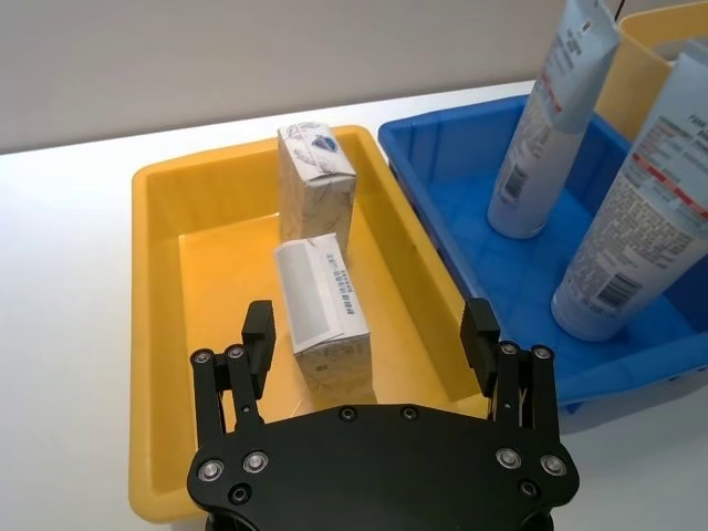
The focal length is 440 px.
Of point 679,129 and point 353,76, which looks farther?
point 353,76

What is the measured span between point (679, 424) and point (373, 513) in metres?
0.28

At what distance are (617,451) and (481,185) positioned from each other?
0.795ft

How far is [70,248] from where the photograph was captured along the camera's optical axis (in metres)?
0.36

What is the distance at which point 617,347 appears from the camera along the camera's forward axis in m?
0.30

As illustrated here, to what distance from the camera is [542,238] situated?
365mm

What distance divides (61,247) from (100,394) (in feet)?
0.47

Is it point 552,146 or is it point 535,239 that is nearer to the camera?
point 552,146

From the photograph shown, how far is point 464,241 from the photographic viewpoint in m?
0.36

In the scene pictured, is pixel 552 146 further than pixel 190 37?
No

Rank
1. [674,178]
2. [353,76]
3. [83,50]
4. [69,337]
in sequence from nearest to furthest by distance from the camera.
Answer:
1. [674,178]
2. [69,337]
3. [83,50]
4. [353,76]

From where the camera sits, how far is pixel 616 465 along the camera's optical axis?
256 mm

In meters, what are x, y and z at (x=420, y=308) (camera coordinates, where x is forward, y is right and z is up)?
(0.292, 0.045, -0.028)

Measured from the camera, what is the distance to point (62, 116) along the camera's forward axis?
0.41 metres

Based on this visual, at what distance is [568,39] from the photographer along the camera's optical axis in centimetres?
25.4

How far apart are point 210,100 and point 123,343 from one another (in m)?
0.25

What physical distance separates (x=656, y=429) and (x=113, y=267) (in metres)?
0.40

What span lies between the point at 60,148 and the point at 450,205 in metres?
0.39

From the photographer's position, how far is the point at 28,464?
0.865 feet

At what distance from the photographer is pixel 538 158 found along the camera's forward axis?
293 millimetres

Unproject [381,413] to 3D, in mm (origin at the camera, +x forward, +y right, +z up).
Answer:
(114, 7, -39)

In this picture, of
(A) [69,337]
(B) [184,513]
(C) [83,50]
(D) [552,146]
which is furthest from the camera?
(C) [83,50]

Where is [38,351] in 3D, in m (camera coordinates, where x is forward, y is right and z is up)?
(0.306, -0.224, -0.061)
